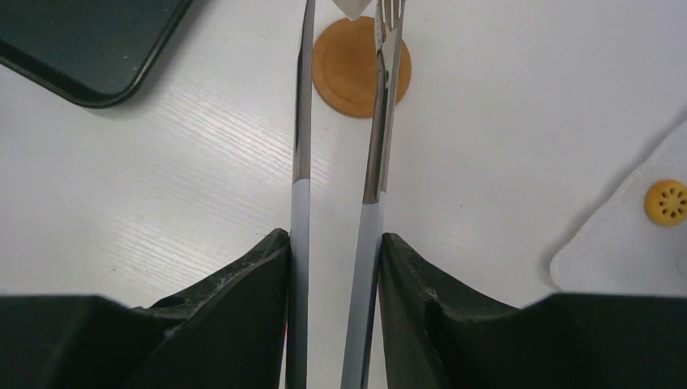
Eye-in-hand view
**How far is the fingertip position from the round cookie @ (666, 194)?
A. 124.0 cm B. 68.0 cm C. 37.3 cm**
C.

